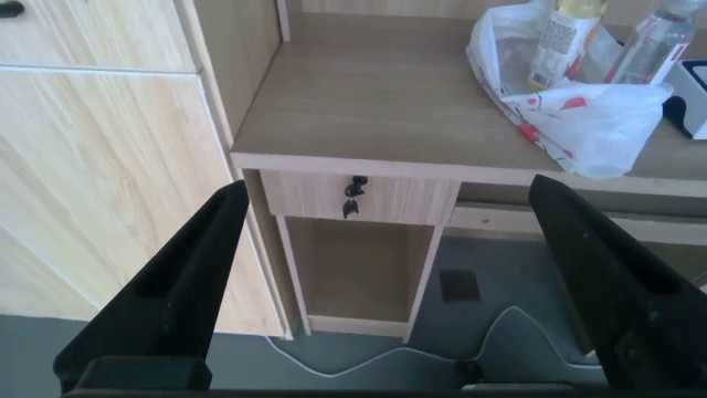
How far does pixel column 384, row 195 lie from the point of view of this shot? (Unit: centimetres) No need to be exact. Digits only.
55
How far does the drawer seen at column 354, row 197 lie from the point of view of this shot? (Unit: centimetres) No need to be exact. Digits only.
55
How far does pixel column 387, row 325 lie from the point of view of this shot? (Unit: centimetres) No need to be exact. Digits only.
97
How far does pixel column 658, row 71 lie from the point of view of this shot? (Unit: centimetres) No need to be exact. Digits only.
43
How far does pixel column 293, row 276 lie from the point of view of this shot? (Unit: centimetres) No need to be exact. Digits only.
79
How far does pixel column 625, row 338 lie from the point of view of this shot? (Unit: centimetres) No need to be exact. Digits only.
8
